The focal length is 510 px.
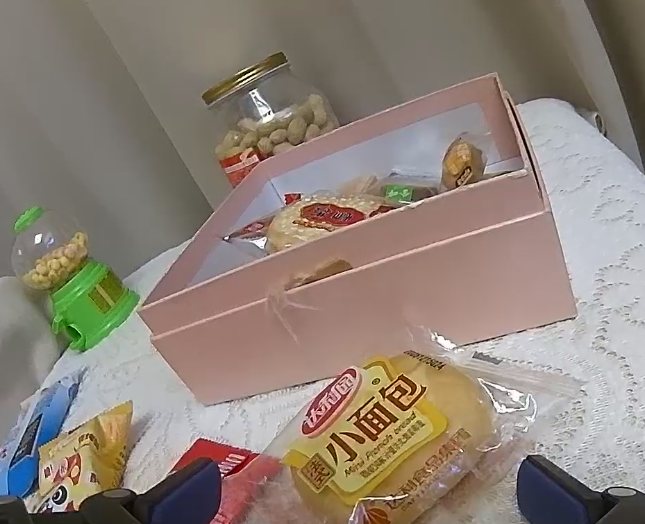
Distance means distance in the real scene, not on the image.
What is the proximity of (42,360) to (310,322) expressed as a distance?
0.405 m

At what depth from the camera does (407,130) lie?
1.240 ft

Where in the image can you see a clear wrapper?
(396,448)

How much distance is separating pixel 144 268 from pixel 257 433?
43.6cm

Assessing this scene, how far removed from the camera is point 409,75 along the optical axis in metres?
0.501

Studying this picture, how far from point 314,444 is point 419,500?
38mm

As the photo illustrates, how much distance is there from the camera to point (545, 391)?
17.6cm

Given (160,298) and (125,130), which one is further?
(125,130)

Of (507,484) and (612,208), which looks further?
(612,208)

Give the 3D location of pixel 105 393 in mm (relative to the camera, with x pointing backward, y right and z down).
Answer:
(-374, -174, 99)

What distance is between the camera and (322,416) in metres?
0.165

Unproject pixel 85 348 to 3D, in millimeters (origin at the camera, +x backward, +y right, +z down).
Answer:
(-491, -248, 82)

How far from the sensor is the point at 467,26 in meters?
0.479

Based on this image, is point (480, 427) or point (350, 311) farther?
point (350, 311)

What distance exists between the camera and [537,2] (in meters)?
0.410

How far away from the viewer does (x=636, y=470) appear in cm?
12.9

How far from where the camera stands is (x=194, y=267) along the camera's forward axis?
30.7 cm

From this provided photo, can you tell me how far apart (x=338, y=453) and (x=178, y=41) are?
498mm

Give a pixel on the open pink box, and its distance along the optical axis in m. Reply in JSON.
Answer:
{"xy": [382, 302], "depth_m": 0.217}
